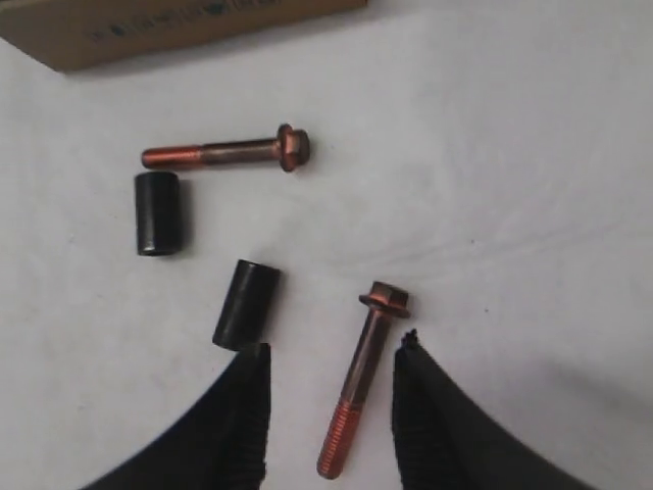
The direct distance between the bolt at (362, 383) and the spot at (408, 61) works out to 5.2 inches.
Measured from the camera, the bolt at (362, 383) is 7.2 inches away.
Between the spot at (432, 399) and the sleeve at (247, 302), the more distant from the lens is the sleeve at (247, 302).
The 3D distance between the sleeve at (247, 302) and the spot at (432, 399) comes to 4.2 inches.
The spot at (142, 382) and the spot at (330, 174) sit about 4.5 inches from each other.
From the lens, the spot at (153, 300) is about 8.3 inches away.
